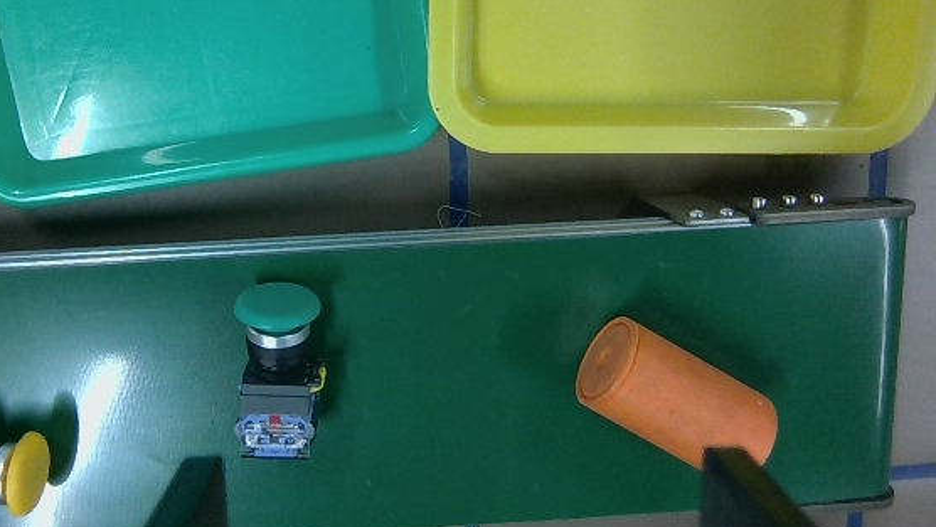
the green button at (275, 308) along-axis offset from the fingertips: 20 cm
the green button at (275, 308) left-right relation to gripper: left
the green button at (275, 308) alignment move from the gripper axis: left by 7 cm, then down by 2 cm
